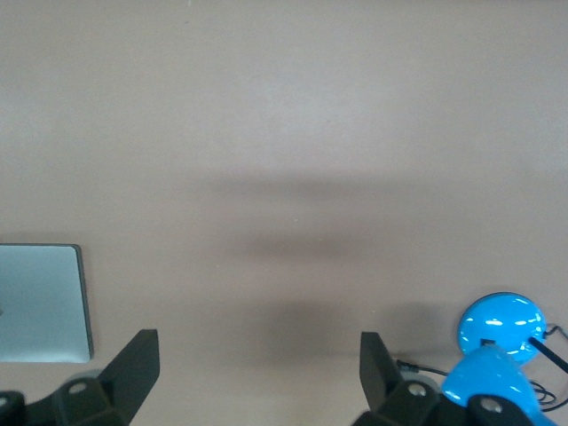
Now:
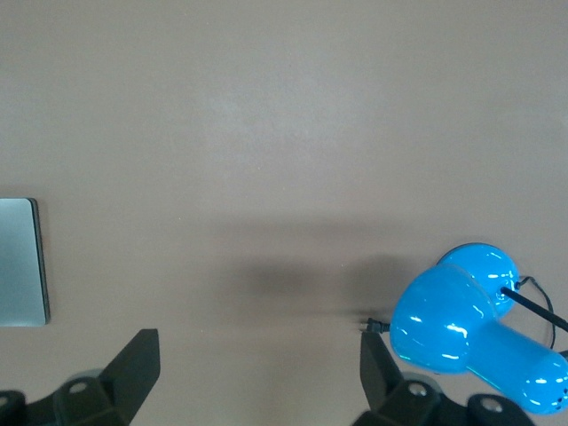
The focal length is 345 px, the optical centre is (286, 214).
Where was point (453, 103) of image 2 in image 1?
[488, 159]
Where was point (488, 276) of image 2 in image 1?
[515, 323]
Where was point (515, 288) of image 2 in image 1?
[542, 338]
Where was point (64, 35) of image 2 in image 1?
[106, 89]
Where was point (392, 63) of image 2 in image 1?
[429, 120]
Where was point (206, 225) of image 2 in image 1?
[242, 272]
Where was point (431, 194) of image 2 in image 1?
[462, 246]
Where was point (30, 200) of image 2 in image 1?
[74, 246]
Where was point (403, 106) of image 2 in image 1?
[438, 162]
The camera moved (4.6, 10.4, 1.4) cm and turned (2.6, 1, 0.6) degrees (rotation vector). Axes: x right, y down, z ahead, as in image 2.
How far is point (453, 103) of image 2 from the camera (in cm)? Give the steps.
Match in image 1: (488, 159)
Lens distortion: small
With the camera's turn undone = (488, 159) rotated by (-2.6, -1, -0.6) degrees = (478, 173)
Shift in y = 173 - 103 = 70 px
Pixels from centre = 173 - 214 = -41 px
Depth = (focal length * move down - pixels from centre * move ahead) / shift = (345 * 10.4 - (-41) * 1.4) / 70 = (3588 - (-57.4)) / 70 = 3645.4 / 70 = 52.1 cm
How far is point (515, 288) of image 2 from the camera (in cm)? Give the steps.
Match in image 1: (542, 338)
Lens distortion: small
With the camera's turn undone = (542, 338) rotated by (-2.6, -1, -0.6) degrees = (538, 352)
Shift in y = 352 - 288 = 64 px
Pixels from centre = 352 - 214 = 138 px
Depth = (focal length * move down - pixels from centre * move ahead) / shift = (345 * 10.4 - 138 * 1.4) / 64 = (3588 - 193.2) / 64 = 3394.8 / 64 = 53.0 cm
